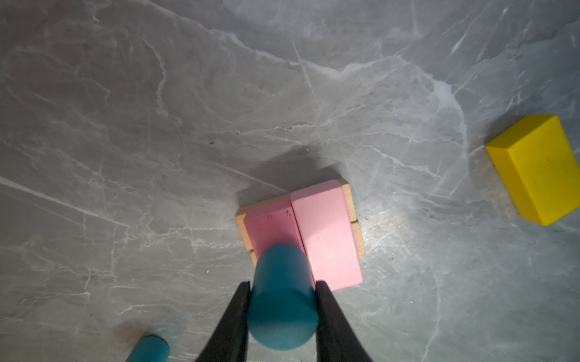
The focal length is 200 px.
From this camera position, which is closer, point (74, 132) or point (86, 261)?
point (74, 132)

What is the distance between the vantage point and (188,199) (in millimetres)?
144

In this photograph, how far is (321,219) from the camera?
115mm

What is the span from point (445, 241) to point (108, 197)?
0.25m

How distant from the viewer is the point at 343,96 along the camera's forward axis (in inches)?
5.02

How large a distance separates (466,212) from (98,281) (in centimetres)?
28.1

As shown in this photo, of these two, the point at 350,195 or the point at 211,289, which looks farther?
the point at 211,289

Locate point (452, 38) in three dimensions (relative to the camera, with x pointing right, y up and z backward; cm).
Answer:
(10.1, 7.7, -12.0)

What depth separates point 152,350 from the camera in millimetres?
162

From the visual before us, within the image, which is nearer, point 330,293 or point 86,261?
point 330,293

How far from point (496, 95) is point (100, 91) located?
0.25 meters

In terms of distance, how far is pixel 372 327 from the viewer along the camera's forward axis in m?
0.17

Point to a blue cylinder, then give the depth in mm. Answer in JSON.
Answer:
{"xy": [282, 298], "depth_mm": 82}

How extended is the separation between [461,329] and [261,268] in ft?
0.62

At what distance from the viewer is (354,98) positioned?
12.8 centimetres

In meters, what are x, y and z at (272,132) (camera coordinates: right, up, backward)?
(-0.007, 0.027, -0.133)

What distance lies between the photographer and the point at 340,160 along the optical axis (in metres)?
0.14

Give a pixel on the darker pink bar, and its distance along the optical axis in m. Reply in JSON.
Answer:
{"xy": [271, 224], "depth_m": 0.116}

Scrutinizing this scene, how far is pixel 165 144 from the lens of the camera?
135mm
